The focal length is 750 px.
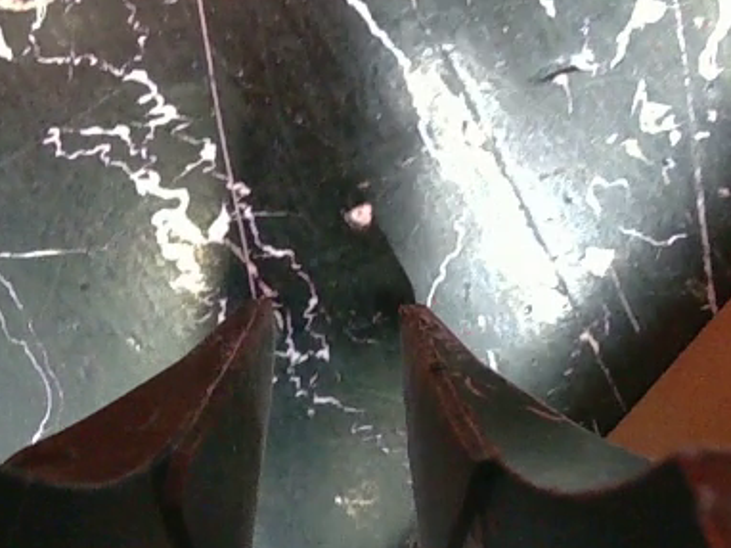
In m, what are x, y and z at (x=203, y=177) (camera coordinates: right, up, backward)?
(-0.032, 0.019, -0.144)

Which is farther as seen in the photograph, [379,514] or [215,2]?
[379,514]

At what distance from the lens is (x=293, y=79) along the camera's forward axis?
0.139 metres

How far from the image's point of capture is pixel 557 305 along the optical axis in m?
0.155

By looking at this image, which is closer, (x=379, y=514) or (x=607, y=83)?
(x=607, y=83)

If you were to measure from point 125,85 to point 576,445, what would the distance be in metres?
0.104

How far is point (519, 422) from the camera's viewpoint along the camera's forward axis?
0.088m

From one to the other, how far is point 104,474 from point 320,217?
8.8 cm

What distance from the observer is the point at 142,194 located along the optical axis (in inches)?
5.69

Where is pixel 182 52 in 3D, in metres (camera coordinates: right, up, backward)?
(-0.034, 0.042, -0.137)

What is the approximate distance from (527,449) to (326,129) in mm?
82

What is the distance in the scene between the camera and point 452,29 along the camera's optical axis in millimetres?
138

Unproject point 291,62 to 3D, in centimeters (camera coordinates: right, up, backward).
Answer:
(-1.4, 4.0, -13.8)

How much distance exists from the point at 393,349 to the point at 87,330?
6.3 cm

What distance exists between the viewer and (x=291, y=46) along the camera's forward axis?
0.451 ft

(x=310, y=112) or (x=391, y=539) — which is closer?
(x=310, y=112)

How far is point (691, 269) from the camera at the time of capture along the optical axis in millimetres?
154

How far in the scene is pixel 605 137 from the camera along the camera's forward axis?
14.5cm

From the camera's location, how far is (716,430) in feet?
0.445

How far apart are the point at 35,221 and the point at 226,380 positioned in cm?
6.9

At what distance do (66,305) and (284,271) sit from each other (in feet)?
0.148
